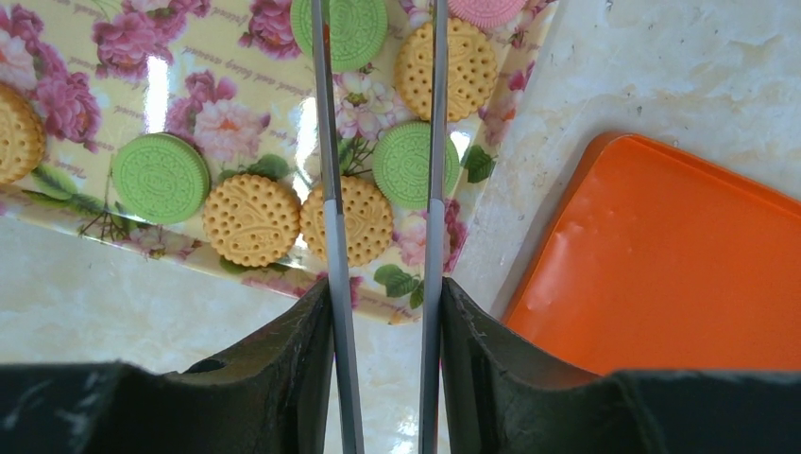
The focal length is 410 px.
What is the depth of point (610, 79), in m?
0.214
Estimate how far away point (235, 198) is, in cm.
20.1
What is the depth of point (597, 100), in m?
0.216
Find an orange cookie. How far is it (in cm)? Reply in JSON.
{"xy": [471, 54], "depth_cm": 19.2}
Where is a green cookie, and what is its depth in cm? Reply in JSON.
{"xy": [160, 170], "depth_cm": 19.9}
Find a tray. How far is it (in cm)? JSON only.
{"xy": [190, 68], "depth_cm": 19.4}
